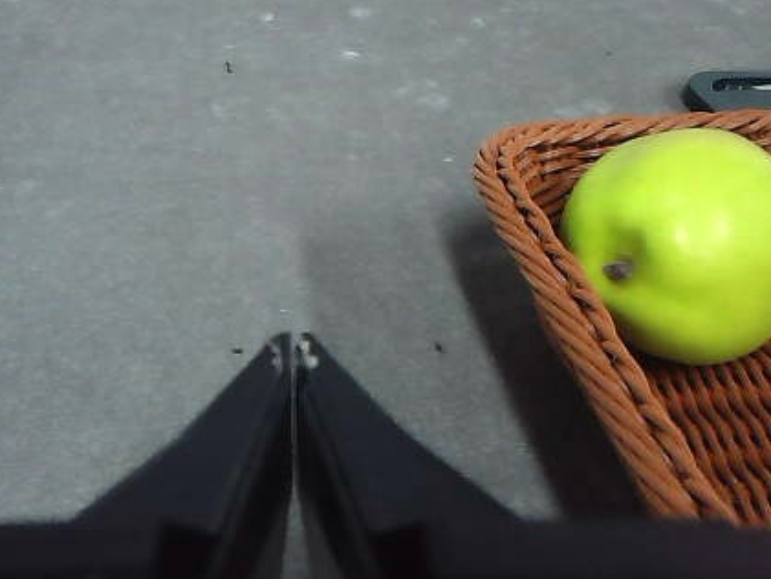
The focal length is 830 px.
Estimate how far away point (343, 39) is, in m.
0.542
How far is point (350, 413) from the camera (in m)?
0.102
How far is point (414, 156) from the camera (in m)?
0.416
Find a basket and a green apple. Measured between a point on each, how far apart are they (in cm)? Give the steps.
Basket: pixel (749, 440), depth: about 24.7 cm
Green apple: pixel (685, 224), depth: about 23.6 cm
Offset in the image plane: about 6.9 cm
Depth offset = 24.7 - 23.6 = 1.1 cm
Total distance = sqrt(offset in the image plane^2 + depth offset^2) = sqrt(6.9^2 + 1.1^2) = 7.0 cm
